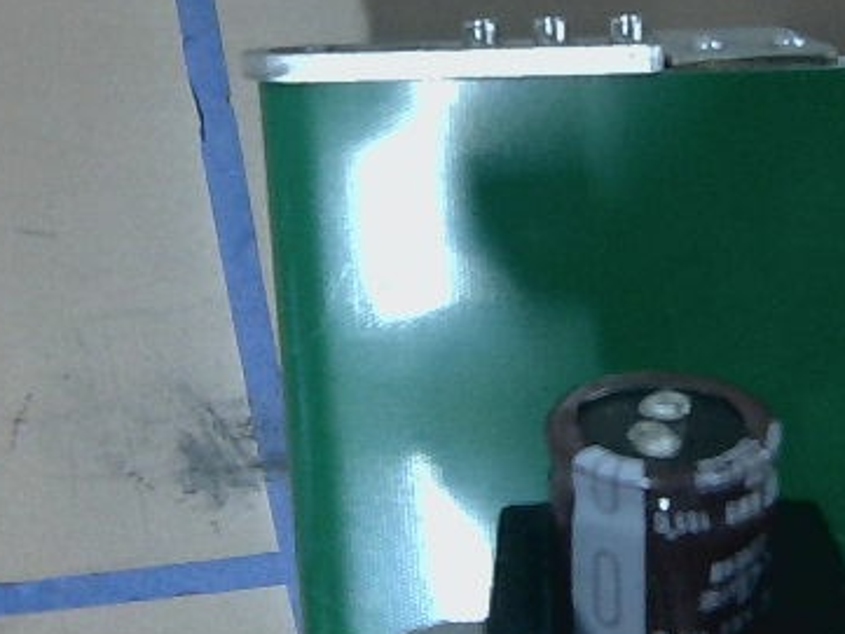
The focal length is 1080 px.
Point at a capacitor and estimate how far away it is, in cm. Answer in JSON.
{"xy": [663, 457], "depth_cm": 13.2}
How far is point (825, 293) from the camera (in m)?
0.21
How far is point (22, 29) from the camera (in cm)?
28.1
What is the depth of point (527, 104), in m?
0.21
